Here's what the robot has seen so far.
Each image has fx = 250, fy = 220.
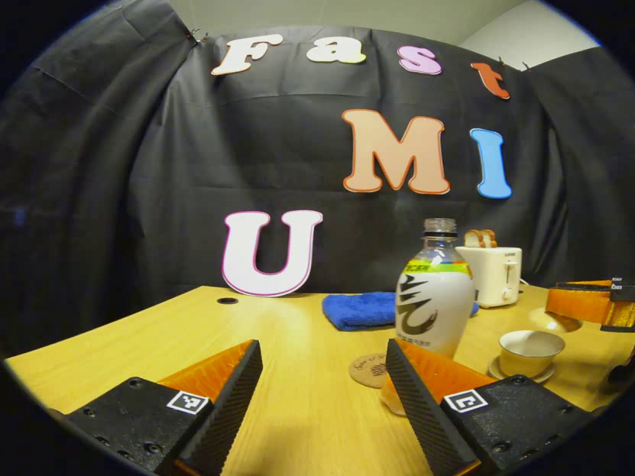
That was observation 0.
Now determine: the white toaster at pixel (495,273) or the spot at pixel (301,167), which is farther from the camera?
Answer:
the spot at pixel (301,167)
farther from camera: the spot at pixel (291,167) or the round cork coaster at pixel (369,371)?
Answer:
the spot at pixel (291,167)
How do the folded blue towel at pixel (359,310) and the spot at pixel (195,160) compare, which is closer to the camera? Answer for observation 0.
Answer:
the folded blue towel at pixel (359,310)
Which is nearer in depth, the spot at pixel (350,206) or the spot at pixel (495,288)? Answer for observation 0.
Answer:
the spot at pixel (495,288)
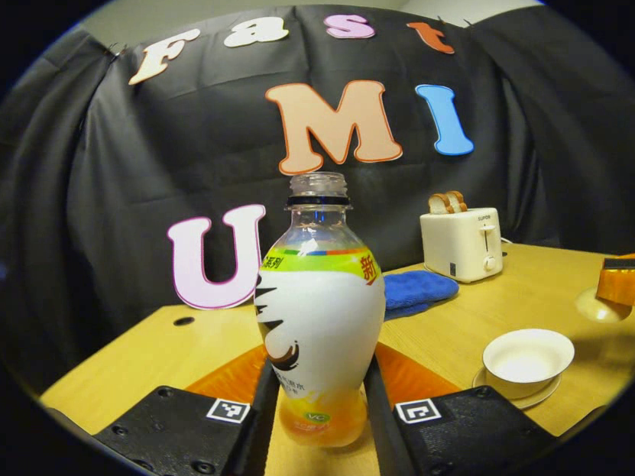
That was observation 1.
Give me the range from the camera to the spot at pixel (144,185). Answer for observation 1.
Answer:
around 61.9 cm
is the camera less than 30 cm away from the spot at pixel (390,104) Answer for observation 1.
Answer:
no
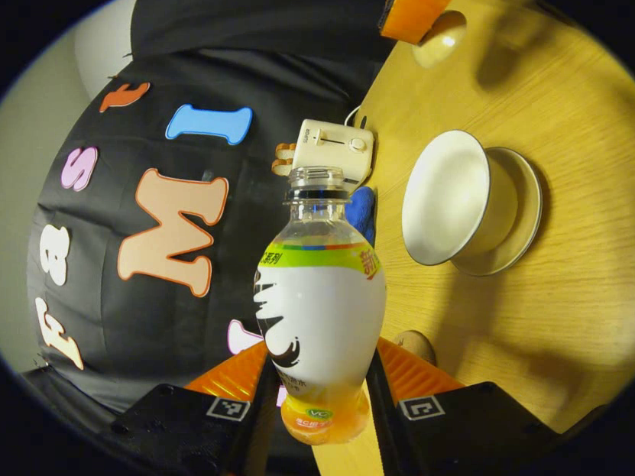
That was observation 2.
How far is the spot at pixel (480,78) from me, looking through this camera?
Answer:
around 16.5 cm
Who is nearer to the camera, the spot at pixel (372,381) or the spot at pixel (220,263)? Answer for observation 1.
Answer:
the spot at pixel (372,381)
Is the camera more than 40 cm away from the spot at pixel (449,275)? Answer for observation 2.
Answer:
no
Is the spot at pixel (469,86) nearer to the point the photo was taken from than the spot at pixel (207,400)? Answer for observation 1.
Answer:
no
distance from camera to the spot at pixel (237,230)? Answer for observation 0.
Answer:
around 75.6 cm
